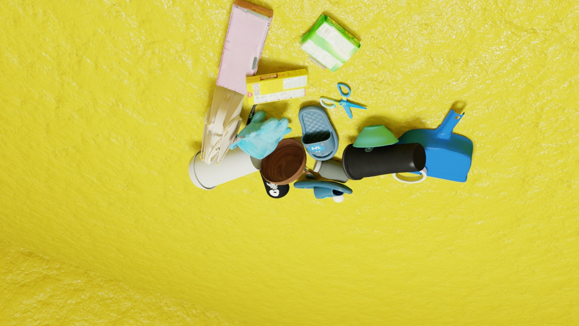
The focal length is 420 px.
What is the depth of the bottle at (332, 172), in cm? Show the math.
Edge pixels: (312, 169), (348, 178)
Actual size parallel to the image plane ≈ 11.3 cm
Apparent size = √((348 − 312)² + (178 − 169)²) = 37 px
Depth = focal length × actual size / apparent size = 420 × 11.3 / 37 = 128.3 cm
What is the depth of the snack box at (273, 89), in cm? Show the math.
Edge pixels: (247, 91), (307, 82)
Actual size parallel to the image plane ≈ 15.1 cm
Apparent size = √((307 − 247)² + (91 − 82)²) = 61 px
Depth = focal length × actual size / apparent size = 420 × 15.1 / 61 = 104.0 cm
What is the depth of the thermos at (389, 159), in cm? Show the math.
Edge pixels: (341, 162), (426, 160)
Actual size parallel to the image plane ≈ 22.7 cm
Apparent size = √((426 − 341)² + (162 − 160)²) = 85 px
Depth = focal length × actual size / apparent size = 420 × 22.7 / 85 = 112.2 cm
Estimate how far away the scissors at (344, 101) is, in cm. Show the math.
Edge pixels: (341, 82), (362, 109)
Actual size parallel to the image plane ≈ 9.0 cm
Apparent size = √((362 − 341)² + (109 − 82)²) = 34 px
Depth = focal length × actual size / apparent size = 420 × 9.0 / 34 = 111.2 cm
